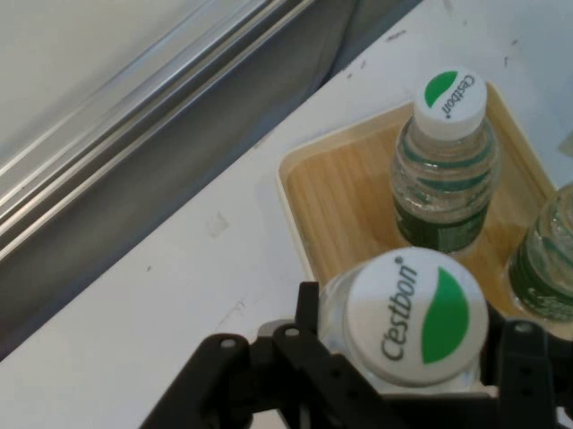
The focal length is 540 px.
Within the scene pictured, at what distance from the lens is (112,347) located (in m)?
0.455

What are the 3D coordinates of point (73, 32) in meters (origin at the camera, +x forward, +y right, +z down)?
(0.529, -0.206, -0.176)

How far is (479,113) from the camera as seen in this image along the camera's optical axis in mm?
245

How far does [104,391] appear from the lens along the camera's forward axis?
0.443m

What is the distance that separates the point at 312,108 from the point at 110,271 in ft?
0.759

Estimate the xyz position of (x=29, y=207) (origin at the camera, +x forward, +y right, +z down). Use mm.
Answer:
(538, -253, -6)

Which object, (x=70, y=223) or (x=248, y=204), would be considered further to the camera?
(x=70, y=223)

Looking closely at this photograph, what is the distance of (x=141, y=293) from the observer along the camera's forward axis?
0.466m

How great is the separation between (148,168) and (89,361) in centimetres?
25.9

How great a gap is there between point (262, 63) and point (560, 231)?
46.7 centimetres

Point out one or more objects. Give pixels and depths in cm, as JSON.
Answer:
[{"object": "back tray bottle", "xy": [446, 171], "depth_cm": 27.5}]

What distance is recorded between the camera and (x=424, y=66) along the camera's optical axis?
47.5cm

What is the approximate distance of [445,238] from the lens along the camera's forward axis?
34.3cm

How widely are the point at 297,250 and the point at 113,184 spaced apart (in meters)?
0.279

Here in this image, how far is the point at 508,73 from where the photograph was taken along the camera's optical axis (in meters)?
0.454

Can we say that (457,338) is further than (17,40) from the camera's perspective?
No

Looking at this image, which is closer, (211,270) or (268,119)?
(211,270)

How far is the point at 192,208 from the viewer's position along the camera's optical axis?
1.585 ft
